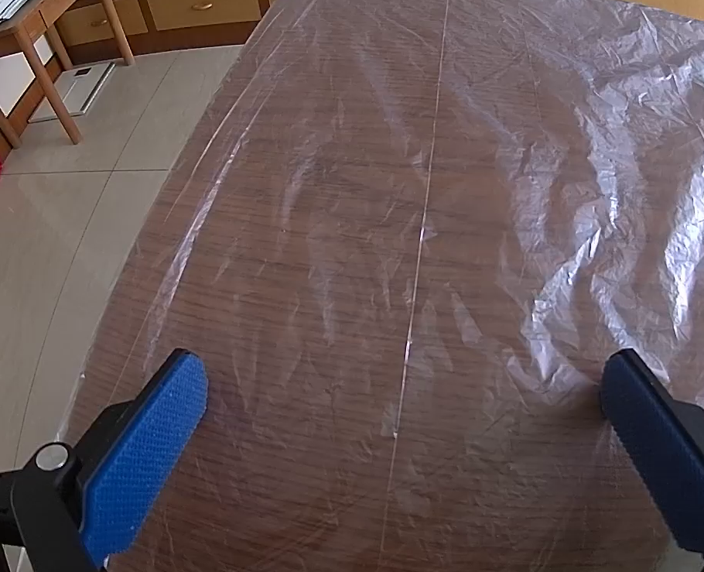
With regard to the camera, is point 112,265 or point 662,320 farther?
point 112,265

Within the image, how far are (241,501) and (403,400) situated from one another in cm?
4.7

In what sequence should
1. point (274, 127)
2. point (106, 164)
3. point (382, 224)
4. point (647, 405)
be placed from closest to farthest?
point (647, 405)
point (382, 224)
point (274, 127)
point (106, 164)

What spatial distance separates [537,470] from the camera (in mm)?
102

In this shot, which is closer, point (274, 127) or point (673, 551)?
point (673, 551)

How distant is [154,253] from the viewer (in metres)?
0.141

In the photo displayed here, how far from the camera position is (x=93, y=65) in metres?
1.497

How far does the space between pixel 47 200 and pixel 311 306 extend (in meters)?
1.417

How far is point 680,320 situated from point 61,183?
1.506m

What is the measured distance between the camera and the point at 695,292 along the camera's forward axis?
0.117 metres

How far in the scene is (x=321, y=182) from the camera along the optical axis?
148 mm

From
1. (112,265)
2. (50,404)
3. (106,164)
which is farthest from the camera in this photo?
(106,164)

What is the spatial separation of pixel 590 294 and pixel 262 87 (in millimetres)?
142

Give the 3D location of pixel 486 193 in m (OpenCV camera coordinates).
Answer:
(0.041, -0.028, 0.141)

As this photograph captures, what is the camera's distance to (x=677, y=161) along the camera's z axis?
141mm

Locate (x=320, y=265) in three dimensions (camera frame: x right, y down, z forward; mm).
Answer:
(-9, -6, 133)

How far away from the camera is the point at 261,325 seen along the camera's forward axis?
12.7 centimetres

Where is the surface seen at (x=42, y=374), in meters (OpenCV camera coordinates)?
(-0.732, 0.227, 0.937)

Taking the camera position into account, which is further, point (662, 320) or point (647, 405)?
point (662, 320)

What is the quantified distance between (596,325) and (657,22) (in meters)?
0.188

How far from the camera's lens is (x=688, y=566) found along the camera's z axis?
82mm

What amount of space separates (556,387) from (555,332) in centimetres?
1.5

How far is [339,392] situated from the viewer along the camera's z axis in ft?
0.380
